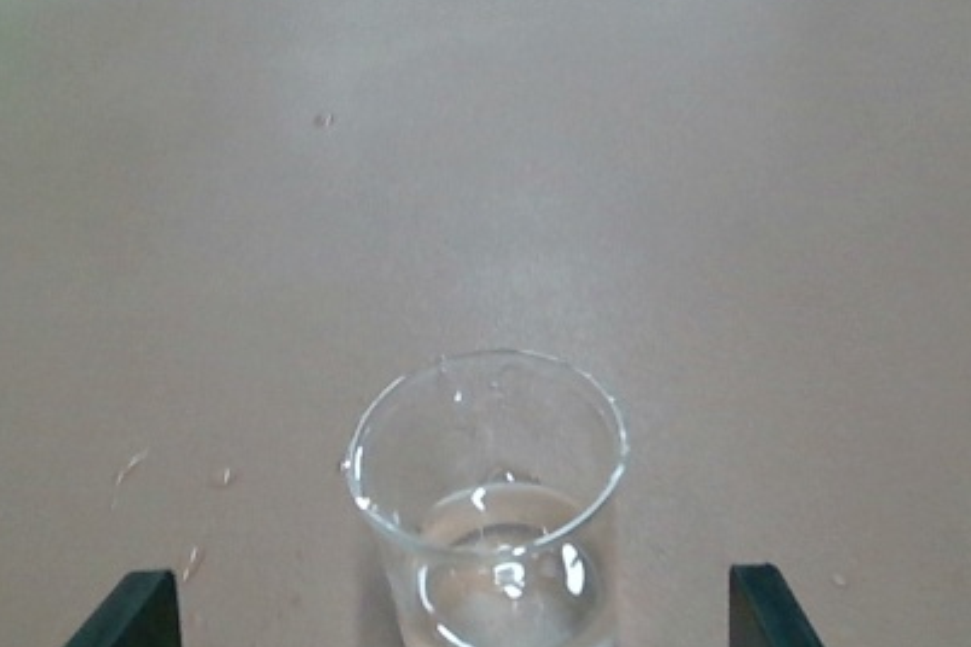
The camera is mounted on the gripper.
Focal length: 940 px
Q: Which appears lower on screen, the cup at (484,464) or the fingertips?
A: The fingertips.
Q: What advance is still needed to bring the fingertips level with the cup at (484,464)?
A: 1.9 inches.
